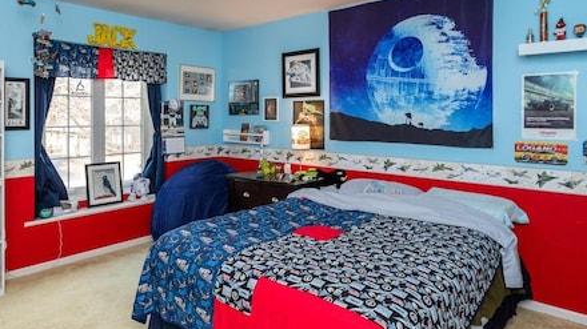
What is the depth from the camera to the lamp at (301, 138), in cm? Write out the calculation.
Edge pixels: (300, 124), (300, 150)
Physical size across the line of sight: about 28.8 cm
Apparent size = 150 - 124 = 26 px
Focal length: about 400 px
Distance from the camera = focal length * physical size / apparent size = 400 * 28.8 / 26 = 443.1 cm
